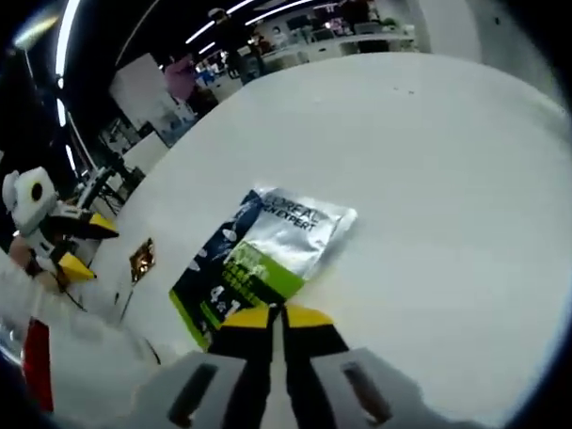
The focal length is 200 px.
I want to know how far the point at (263,285) is from the camera. Roughly is fine.
=> approximately 13 cm
I want to know how far the gold sachet at (142,258) is from the camera. Roughly is fine.
=> approximately 23 cm
I want to know how far the point at (392,98) is from the camera. Roughly is fine.
=> approximately 25 cm
I want to know how far the point at (126,106) is from the camera. Roughly is fine.
=> approximately 261 cm
